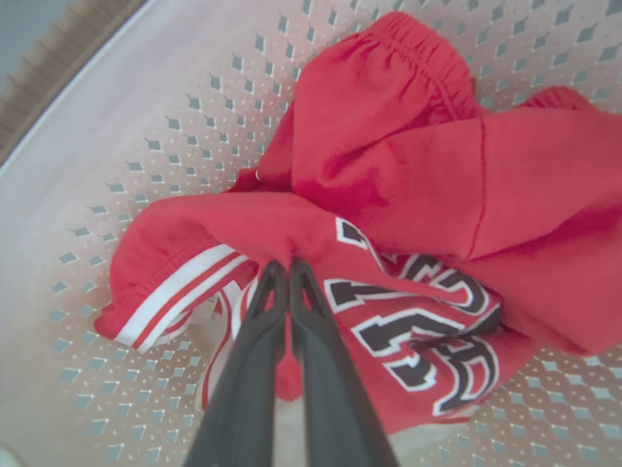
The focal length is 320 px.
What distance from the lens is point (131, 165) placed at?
0.131m

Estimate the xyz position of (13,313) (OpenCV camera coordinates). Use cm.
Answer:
(-12.2, 3.3, 11.8)

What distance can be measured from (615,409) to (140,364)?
22.6cm

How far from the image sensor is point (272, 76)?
0.482ft

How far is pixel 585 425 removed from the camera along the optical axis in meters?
0.130

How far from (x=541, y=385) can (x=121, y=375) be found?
215 millimetres

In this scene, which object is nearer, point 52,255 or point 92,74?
point 92,74

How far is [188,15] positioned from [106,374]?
0.563 feet

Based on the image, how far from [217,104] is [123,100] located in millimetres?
42

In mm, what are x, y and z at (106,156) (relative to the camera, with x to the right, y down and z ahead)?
(-81, -30, 118)

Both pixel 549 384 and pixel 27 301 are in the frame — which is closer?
pixel 27 301

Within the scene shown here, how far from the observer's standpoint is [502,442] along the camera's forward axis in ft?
0.497

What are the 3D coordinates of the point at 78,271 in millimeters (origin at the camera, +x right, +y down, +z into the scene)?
(-110, 18, 141)

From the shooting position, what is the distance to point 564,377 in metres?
0.149

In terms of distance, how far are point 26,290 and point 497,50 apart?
234 mm

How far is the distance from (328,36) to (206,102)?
0.065 m

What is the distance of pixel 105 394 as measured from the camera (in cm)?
15.3

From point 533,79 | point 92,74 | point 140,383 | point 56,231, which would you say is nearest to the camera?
point 92,74

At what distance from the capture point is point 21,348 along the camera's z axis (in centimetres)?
12.1

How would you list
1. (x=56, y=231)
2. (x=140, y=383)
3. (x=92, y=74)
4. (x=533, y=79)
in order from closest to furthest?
1. (x=92, y=74)
2. (x=56, y=231)
3. (x=533, y=79)
4. (x=140, y=383)

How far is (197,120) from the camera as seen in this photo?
139 millimetres

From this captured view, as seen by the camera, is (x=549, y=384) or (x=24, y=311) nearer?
(x=24, y=311)

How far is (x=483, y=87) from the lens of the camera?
0.536 ft
